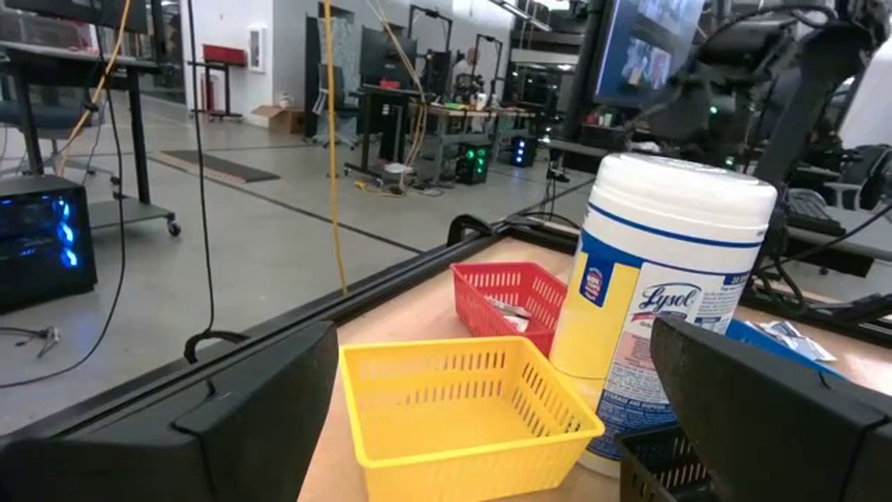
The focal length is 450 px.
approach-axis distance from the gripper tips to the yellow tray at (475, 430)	17.6 centimetres
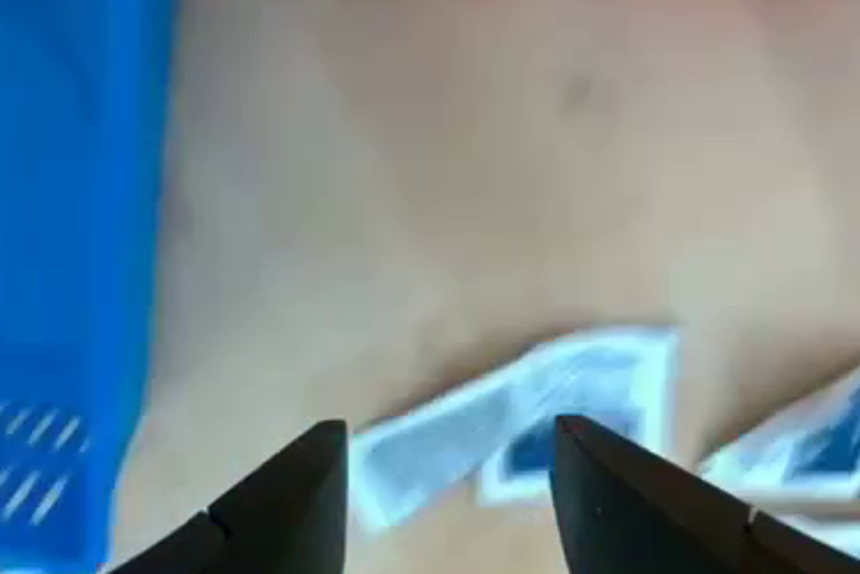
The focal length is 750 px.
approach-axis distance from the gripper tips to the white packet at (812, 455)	7.6 centimetres
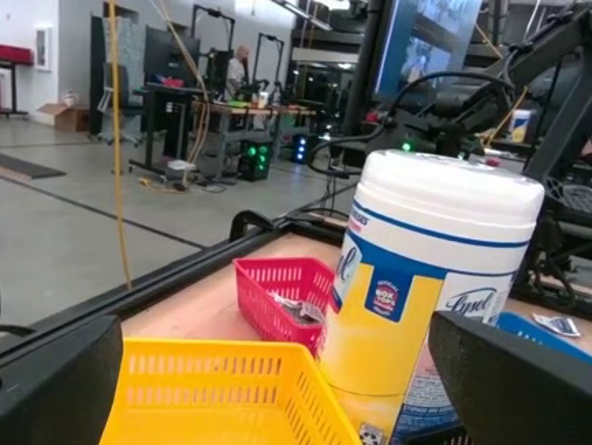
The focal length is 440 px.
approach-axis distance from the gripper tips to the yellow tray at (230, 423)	16.7 centimetres
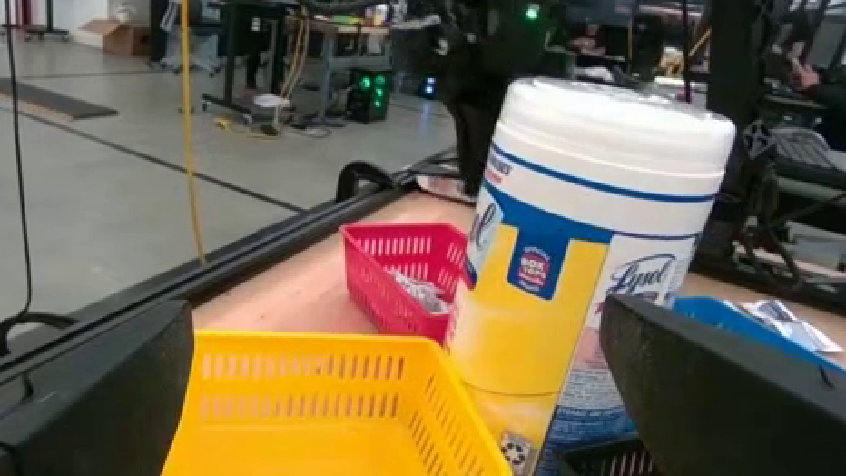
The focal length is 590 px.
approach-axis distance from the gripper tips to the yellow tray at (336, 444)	17.3 centimetres
